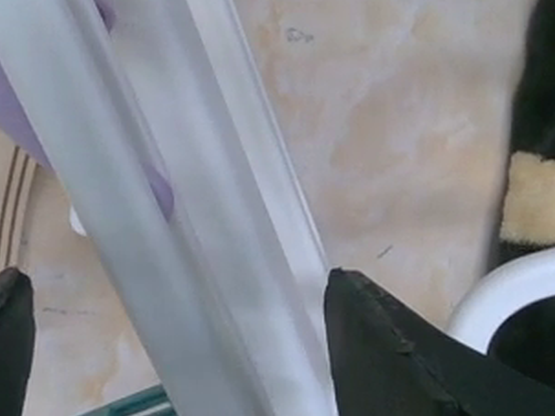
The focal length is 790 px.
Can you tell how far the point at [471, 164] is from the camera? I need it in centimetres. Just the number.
32.2
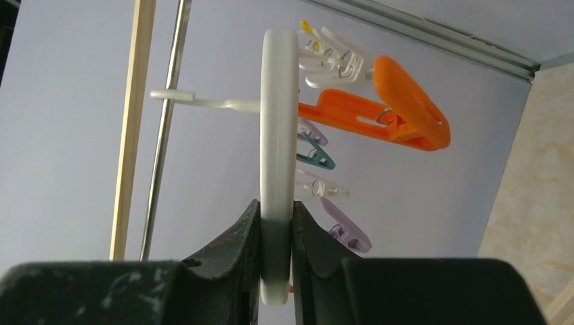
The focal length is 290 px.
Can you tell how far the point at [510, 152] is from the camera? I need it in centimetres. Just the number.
55.2
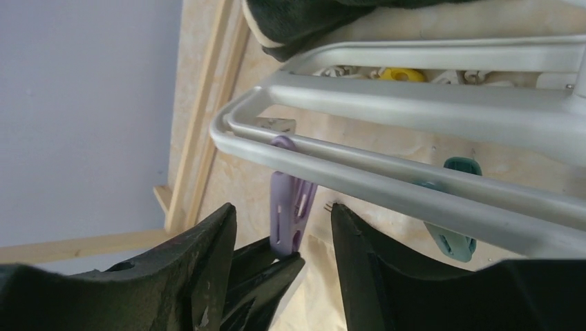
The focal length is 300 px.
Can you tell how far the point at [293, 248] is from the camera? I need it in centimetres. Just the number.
17.4
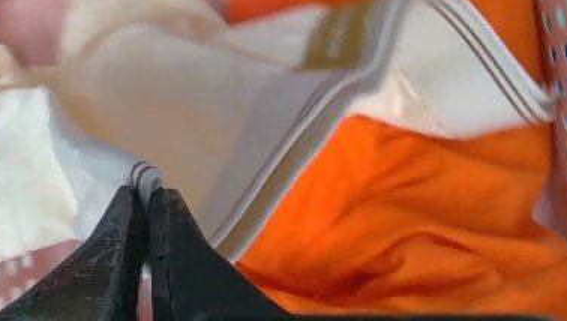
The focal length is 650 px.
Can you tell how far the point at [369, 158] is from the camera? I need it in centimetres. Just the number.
31.4
